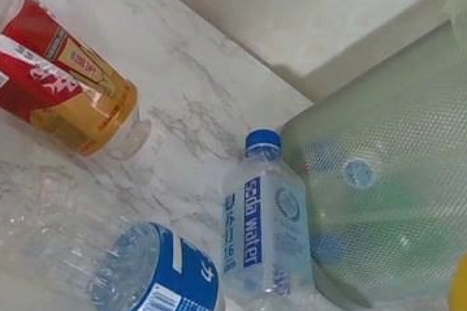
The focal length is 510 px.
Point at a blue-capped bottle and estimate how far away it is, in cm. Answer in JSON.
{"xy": [267, 271], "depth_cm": 35.6}
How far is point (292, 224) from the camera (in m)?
0.386
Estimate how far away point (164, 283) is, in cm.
26.5
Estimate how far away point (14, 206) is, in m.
0.292
